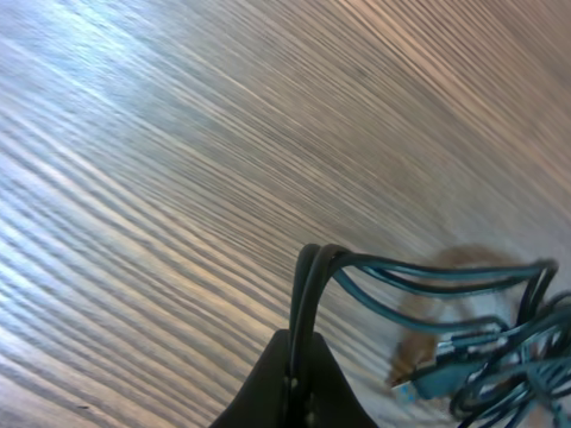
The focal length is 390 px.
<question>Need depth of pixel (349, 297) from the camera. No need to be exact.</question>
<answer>Around 20 cm.</answer>
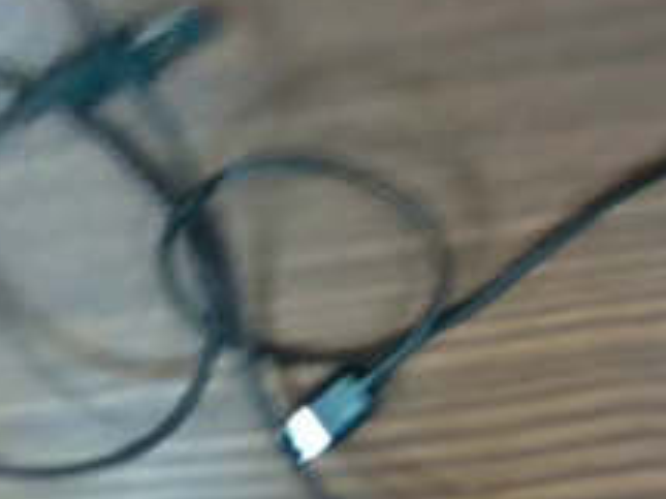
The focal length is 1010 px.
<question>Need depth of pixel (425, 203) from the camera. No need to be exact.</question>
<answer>Around 25 cm.</answer>
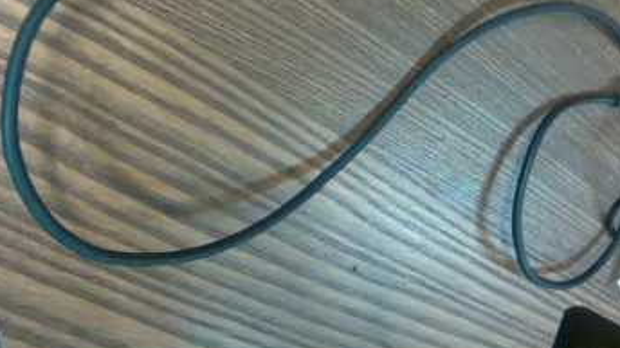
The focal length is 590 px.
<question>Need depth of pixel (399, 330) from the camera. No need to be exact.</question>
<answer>Around 27 cm.</answer>
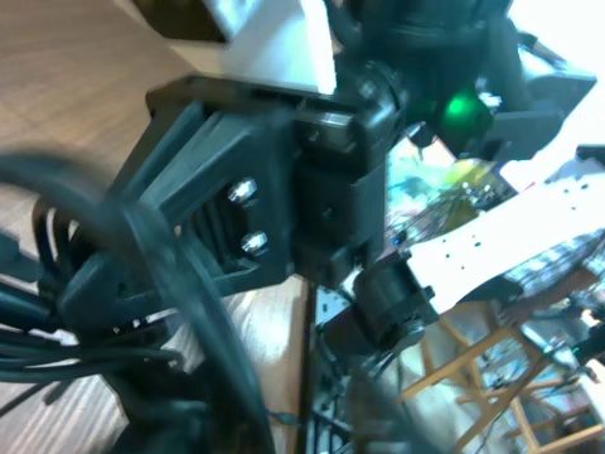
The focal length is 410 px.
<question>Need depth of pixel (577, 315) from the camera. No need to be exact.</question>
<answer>Around 135 cm.</answer>
